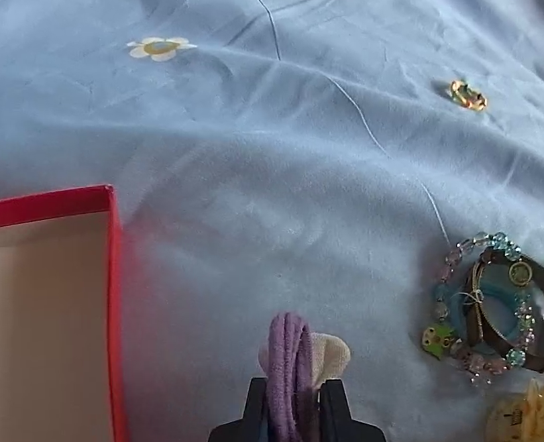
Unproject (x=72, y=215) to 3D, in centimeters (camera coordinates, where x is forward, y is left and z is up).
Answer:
(16.6, 8.8, 0.5)

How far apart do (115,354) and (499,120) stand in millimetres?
290

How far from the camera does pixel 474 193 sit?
0.199 metres

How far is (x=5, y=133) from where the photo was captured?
0.201 metres

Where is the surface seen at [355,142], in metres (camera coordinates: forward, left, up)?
(0.214, -0.044, 0.043)

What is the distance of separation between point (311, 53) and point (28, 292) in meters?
0.236

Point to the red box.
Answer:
(118,317)

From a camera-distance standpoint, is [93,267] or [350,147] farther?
[350,147]

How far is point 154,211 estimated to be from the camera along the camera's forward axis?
0.595 ft

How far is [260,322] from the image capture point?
0.503 ft

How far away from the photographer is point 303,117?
0.733 feet

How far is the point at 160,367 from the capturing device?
0.139 m

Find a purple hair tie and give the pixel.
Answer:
(291,383)

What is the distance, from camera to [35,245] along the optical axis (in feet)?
0.538

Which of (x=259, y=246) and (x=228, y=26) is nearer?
(x=259, y=246)

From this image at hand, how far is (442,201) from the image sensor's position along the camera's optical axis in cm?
19.3

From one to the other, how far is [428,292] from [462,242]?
0.034 m

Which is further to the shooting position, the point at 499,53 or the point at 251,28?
the point at 499,53

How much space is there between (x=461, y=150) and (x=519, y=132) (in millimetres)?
89
